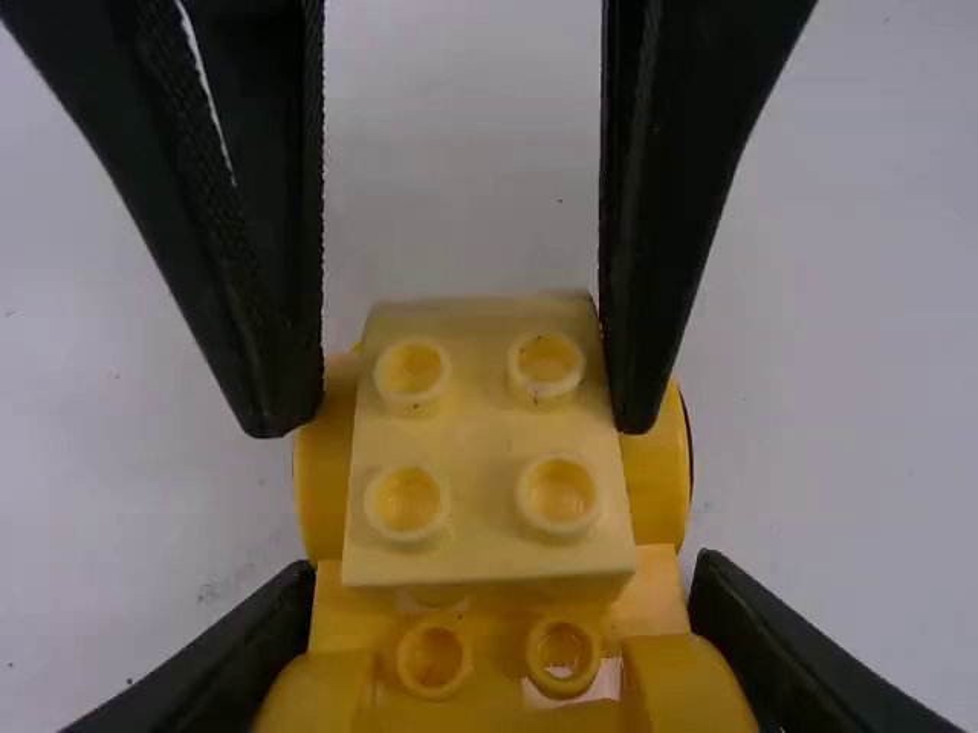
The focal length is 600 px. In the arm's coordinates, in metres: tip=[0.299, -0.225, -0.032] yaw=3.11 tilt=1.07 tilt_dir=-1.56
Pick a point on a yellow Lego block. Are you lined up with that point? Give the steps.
Yellow Lego block: at (486, 474)
Spot straight below the gripper: (505, 588)
Error right in the image ≈ 0.000 m
Error up in the image ≈ 0.005 m
Image right, in the arm's axes = (cos(yaw), sin(yaw)) = (cos(3.11), sin(3.11)) = (-1.000, 0.032)
Image up, in the arm's axes = (-sin(yaw), cos(yaw)) = (-0.032, -1.000)
Move = error right × image right + error up × image up = 0.000 × (-1.000, 0.032) + 0.005 × (-0.032, -1.000) = (0.000, -0.005) m
Goal = tip + move = (0.299, -0.225) + (0.000, -0.005) = (0.299, -0.230) m
Length of the move = √(0.000² + (-0.005)²) = 0.005 m
Lined up (within 0.02 m)? 0.005 < 0.02, so yes
